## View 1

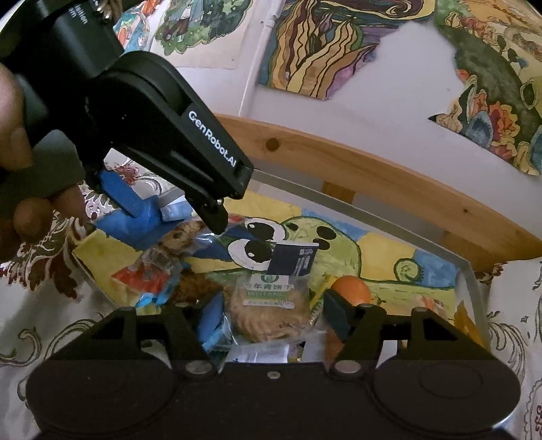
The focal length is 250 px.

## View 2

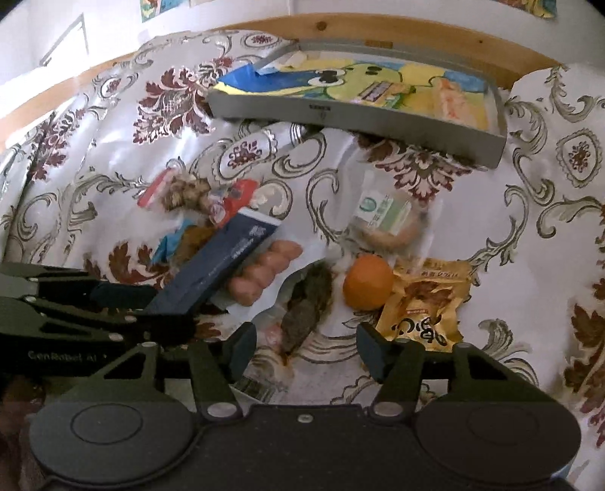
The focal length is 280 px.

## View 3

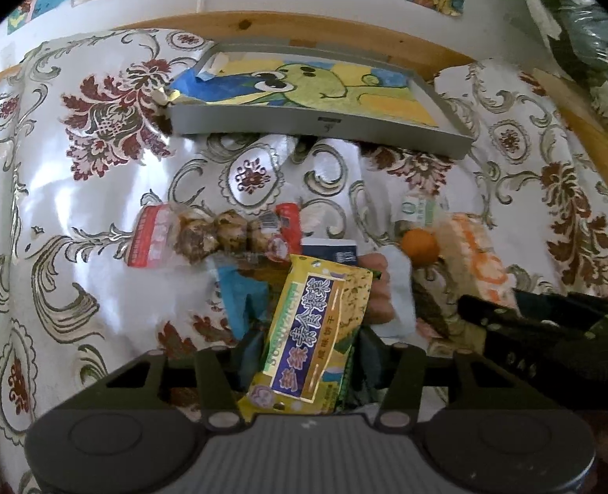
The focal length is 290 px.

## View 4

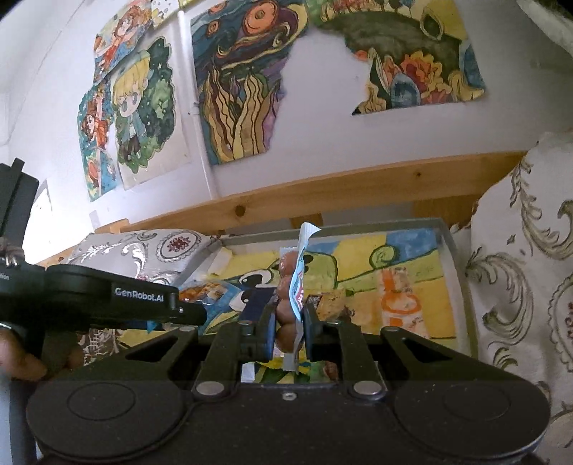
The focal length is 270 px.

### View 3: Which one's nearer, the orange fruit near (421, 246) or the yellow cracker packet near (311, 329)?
The yellow cracker packet.

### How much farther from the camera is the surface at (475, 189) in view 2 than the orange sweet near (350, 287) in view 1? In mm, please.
36 millimeters.

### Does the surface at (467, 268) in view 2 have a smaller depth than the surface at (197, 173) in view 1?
Nope.

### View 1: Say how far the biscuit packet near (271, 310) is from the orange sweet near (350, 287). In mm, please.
59 millimeters.

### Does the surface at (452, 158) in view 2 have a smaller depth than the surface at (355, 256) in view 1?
Yep.

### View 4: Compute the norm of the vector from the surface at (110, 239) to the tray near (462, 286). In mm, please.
529 millimeters.

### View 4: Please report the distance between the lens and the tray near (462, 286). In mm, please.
198 millimeters.

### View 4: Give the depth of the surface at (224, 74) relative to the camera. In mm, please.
431 millimeters.

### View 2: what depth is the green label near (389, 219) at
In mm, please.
207 millimeters.

